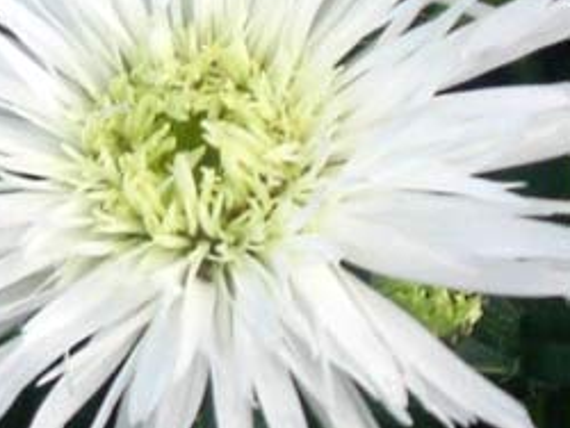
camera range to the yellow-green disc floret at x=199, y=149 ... 0.336 m
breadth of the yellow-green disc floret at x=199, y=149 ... 0.029 m
